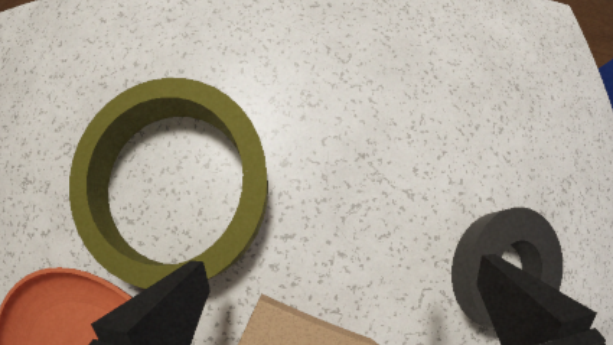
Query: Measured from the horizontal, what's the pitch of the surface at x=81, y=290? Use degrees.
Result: 22 deg
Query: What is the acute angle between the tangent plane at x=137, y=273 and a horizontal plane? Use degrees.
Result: 0 deg
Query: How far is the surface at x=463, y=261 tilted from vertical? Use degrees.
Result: 1 deg
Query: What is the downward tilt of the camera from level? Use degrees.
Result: 76 deg
